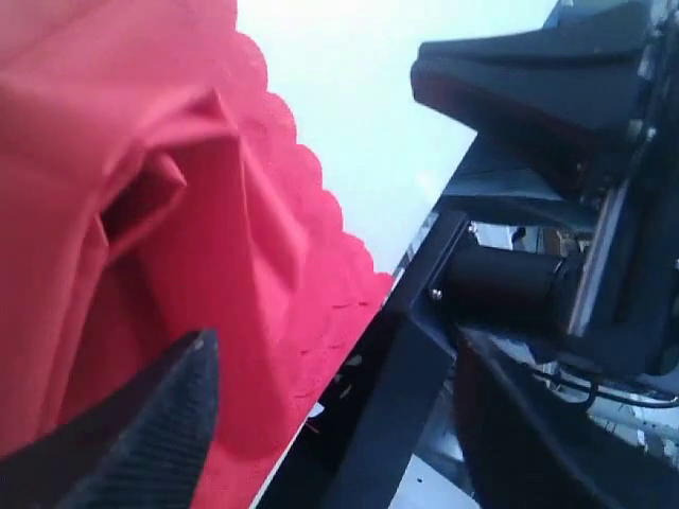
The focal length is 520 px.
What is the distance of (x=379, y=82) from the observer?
1.242 ft

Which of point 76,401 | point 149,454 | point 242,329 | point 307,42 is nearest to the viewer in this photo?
point 149,454

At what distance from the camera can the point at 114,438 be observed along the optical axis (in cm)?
7.4

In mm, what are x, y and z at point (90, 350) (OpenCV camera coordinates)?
(-112, 54, 238)

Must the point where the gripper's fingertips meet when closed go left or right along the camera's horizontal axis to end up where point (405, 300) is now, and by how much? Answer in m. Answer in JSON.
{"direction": "right", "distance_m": 0.052}

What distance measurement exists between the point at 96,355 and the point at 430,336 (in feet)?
0.881

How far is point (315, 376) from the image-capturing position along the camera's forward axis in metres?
0.343

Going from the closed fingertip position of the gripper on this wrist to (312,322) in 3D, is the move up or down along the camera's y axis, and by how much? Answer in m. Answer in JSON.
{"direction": "down", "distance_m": 0.028}

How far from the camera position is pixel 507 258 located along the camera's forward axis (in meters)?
0.412

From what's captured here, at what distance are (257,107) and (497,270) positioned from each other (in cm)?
22.6

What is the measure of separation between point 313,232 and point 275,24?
0.125 m

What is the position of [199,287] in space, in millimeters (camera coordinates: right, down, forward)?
(-70, 29, 266)

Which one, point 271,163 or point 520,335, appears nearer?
point 271,163

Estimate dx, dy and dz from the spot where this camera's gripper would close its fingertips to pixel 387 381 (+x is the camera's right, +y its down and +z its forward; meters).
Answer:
(0.041, 0.095, 0.321)

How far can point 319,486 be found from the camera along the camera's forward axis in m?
0.504

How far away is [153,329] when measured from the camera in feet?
0.850

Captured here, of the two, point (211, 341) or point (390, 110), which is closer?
point (211, 341)

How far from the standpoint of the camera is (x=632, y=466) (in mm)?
70

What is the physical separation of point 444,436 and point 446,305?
1792 mm

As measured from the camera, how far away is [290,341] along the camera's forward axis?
1.062 ft

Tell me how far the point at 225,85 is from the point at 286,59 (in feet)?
0.179

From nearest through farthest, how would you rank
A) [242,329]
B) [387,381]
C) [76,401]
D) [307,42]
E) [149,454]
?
[149,454] < [76,401] < [242,329] < [307,42] < [387,381]

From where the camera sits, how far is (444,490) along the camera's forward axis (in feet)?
2.029

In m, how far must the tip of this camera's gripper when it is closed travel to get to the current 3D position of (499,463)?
0.038

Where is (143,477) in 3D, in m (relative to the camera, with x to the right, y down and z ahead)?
(-0.028, 0.036, 0.076)

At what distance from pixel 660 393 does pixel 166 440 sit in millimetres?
339

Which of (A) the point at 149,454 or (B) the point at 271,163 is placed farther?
(B) the point at 271,163
